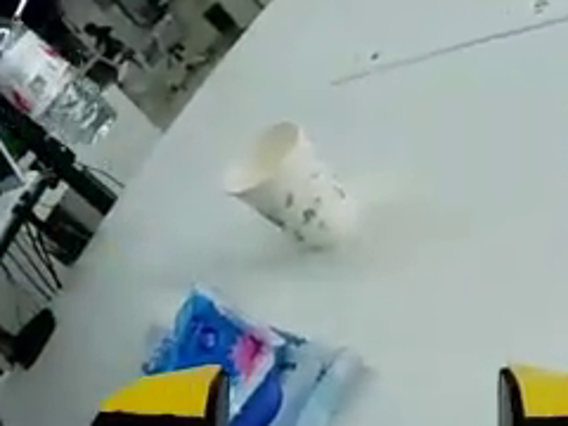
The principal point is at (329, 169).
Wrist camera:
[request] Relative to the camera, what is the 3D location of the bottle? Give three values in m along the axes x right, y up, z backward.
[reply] (-0.263, 0.059, -0.351)
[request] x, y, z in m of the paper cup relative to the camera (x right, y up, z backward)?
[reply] (-0.037, -0.022, -0.335)
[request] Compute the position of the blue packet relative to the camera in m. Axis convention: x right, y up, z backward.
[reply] (-0.066, -0.153, -0.283)
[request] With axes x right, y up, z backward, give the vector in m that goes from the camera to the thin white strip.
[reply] (0.103, 0.106, -0.469)
